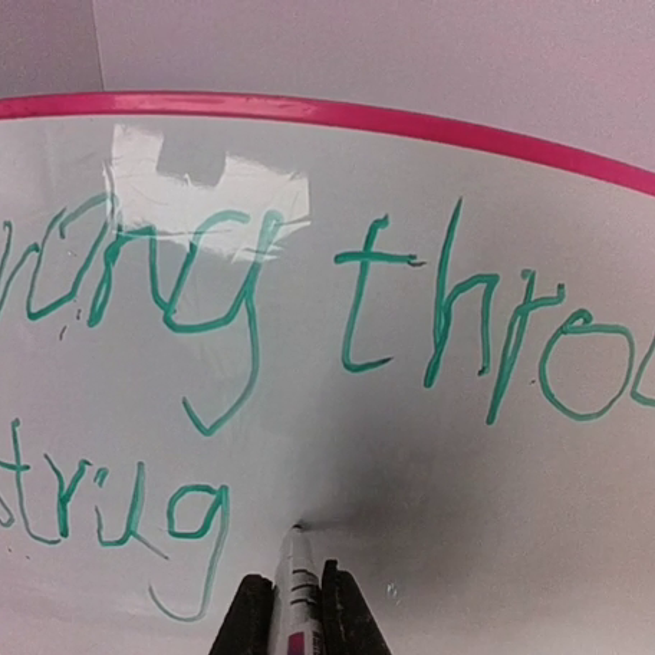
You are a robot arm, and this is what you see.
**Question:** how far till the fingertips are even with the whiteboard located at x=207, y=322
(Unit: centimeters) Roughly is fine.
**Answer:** Approximately 5 cm

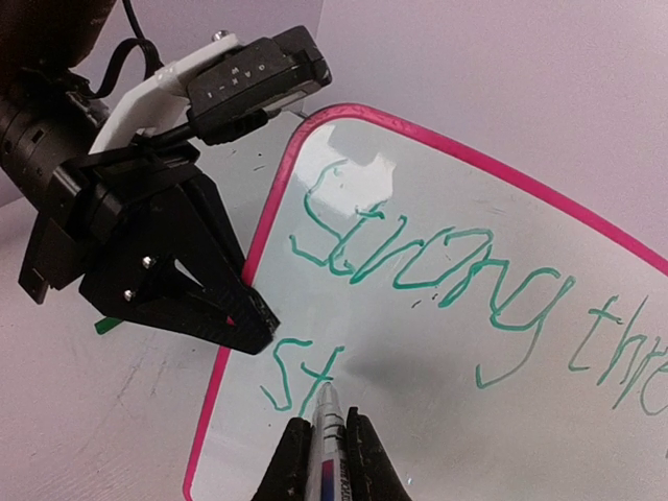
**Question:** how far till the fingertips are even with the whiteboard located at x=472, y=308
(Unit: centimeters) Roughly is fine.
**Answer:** Approximately 5 cm

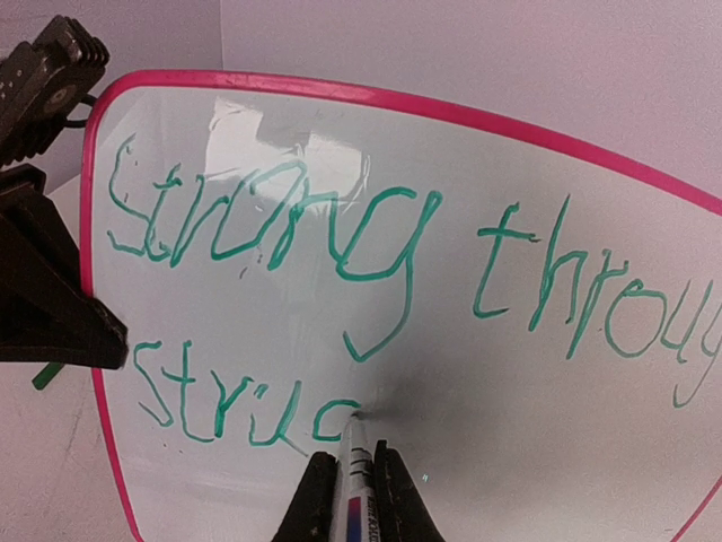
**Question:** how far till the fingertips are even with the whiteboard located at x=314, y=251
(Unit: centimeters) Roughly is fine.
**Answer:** Approximately 5 cm

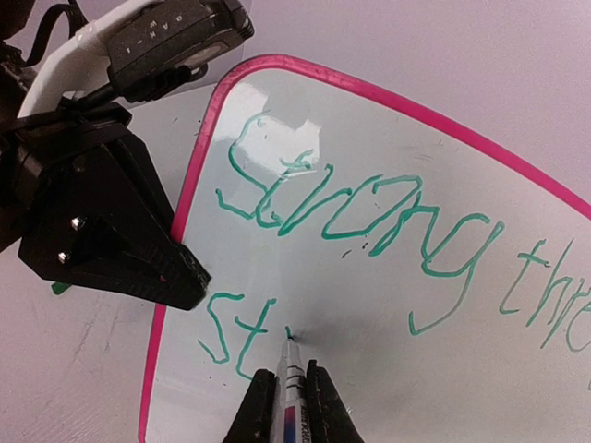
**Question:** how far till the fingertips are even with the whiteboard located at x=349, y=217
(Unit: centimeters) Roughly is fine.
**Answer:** Approximately 5 cm

